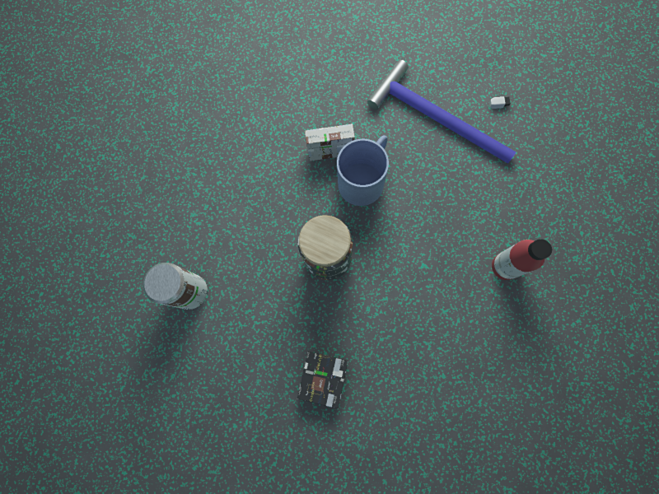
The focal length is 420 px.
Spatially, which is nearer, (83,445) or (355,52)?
(83,445)

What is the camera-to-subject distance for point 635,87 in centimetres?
83.2

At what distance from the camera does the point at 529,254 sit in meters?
0.635

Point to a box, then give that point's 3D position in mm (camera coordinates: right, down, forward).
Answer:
(328, 141), at (-2, -192, 754)

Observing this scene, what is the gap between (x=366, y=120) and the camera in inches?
33.06

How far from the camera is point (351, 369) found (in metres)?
0.731

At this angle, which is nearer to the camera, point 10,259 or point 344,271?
point 344,271

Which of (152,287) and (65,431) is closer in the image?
(152,287)

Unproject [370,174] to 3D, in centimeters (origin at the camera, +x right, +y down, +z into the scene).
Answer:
(7.9, -14.0, 80.8)

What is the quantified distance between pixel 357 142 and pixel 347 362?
1.249 feet

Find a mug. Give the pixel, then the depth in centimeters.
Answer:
[362,170], 81.1 centimeters

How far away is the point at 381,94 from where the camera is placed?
0.824 metres

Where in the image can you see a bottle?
[521,258]

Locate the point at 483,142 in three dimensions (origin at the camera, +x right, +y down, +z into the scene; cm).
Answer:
(29.4, -20.1, 79.4)

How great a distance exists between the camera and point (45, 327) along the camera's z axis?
2.529 feet

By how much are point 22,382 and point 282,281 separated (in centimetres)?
50.0

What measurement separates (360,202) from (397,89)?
0.247 metres

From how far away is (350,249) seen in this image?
2.169 ft

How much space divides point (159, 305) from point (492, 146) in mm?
695

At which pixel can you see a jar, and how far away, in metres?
[325,247], 0.645 metres

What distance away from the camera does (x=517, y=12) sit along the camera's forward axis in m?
0.883
